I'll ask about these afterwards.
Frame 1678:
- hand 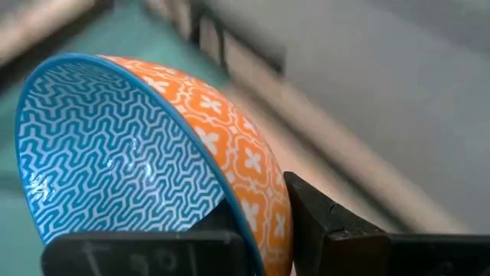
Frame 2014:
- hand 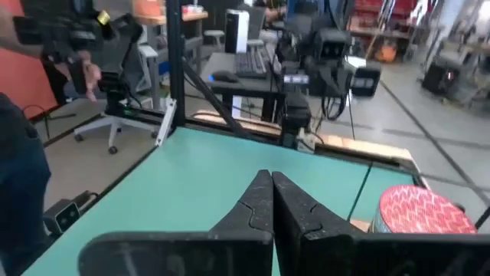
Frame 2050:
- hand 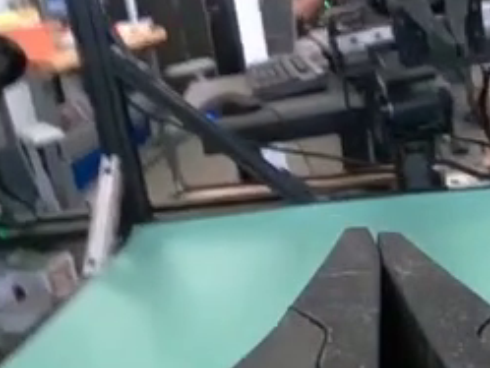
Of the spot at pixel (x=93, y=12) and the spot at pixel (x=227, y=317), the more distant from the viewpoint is the spot at pixel (x=93, y=12).
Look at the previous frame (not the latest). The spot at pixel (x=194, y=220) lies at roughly 51.2 cm from the camera.
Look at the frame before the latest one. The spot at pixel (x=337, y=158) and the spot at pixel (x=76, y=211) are 69.5 cm apart.
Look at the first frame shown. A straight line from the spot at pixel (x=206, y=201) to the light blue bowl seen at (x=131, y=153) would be 4.9 cm long.
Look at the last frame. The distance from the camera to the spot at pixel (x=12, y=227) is 97.4 cm.
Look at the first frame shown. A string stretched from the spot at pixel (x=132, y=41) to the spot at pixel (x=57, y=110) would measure 36.0 cm.
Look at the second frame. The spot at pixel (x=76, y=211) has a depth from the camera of 48.5 cm.
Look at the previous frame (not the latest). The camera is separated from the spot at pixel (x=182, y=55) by 71.6 cm.
